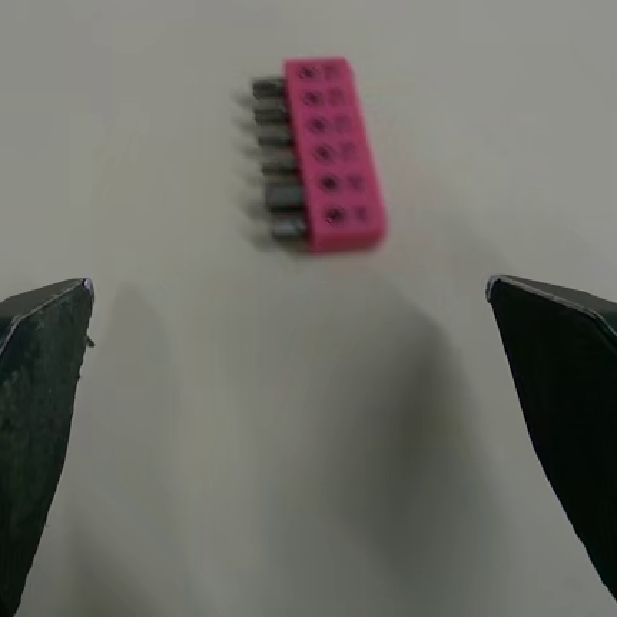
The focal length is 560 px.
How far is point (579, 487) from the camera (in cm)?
7.3
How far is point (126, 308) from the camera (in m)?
0.120
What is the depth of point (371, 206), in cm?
12.3
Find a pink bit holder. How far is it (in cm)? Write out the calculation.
Pixel: (324, 153)
Edges: (262, 167), (369, 145)
Apparent span = sqrt((369 - 262)^2 + (167 - 145)^2) = 109 px
Physical span: about 2.6 cm
Distance from the camera = focal length * physical span / apparent span = 560 * 2.6 / 109 = 13.4 cm
